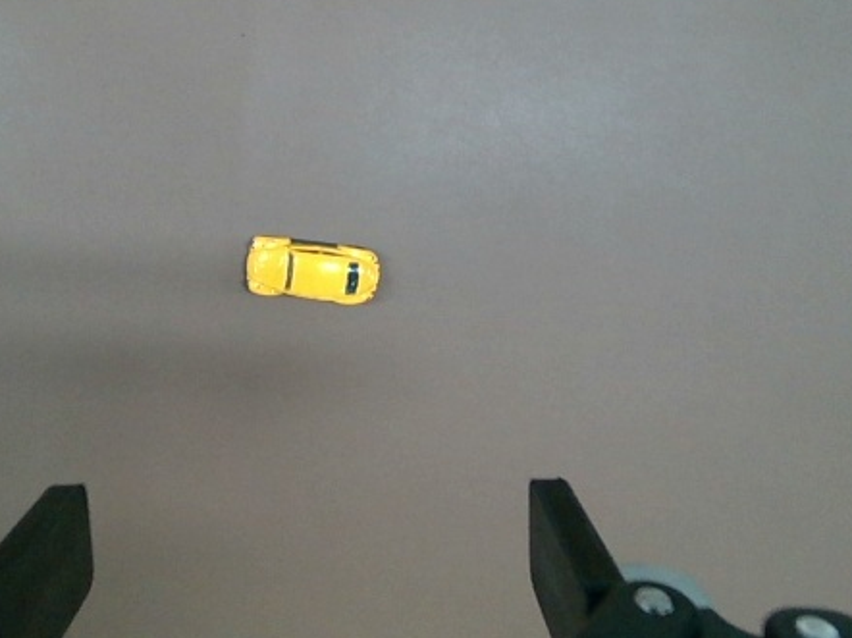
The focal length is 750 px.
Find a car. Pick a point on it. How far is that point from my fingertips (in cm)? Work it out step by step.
Where the fingertips would meet: pixel (312, 492), depth ≈ 16.4 cm
Car: pixel (313, 268), depth ≈ 57.3 cm
Ahead = object depth − fingertip depth = 57.3 − 16.4 = 40.9 cm
Right of the fingertips ≈ -2.6 cm
Down from the fingertips ≈ -2.3 cm
Distance = √(ahead² + right² + down²) = √(40.9² + (-2.6)² + (-2.3)²) = 41.0 cm
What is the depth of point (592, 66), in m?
0.596
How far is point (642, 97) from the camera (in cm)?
59.7
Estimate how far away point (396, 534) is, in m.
0.630
